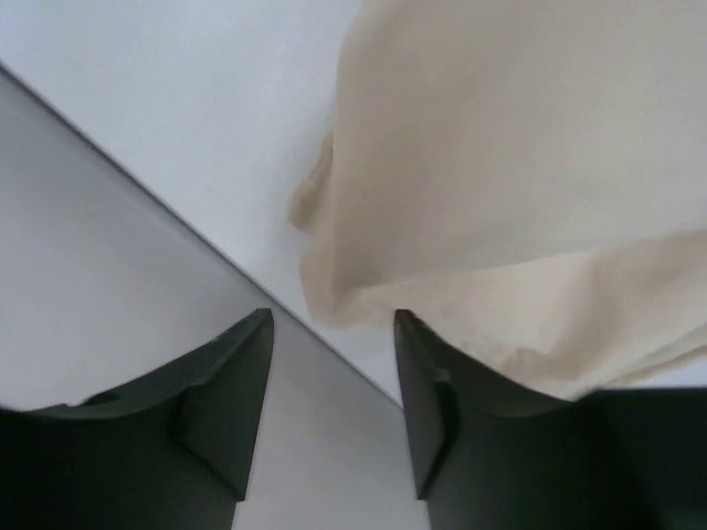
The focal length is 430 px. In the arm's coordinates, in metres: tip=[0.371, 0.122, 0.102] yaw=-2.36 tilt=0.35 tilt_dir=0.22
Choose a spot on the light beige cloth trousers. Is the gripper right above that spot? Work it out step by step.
Light beige cloth trousers: pixel (497, 166)
Going straight down, the gripper lands at: (393, 189)
Offset right in the picture ≈ 0.047 m
Offset up in the picture ≈ 0.019 m
Picture right, in the arm's axes = (cos(yaw), sin(yaw)) = (cos(-2.36), sin(-2.36)) = (-0.710, -0.704)
Picture up, in the arm's axes = (-sin(yaw), cos(yaw)) = (0.704, -0.710)
Move = offset right * picture right + offset up * picture up = 0.047 * (-0.710, -0.704) + 0.019 * (0.704, -0.710) = (-0.020, -0.047) m
Goal = tip + move = (0.371, 0.122) + (-0.020, -0.047) = (0.351, 0.075) m
Distance to move = sqrt((-0.020)^2 + (-0.047)^2) = 0.051 m
Lined up (within 0.02 m)? 0.051 >= 0.02, so no
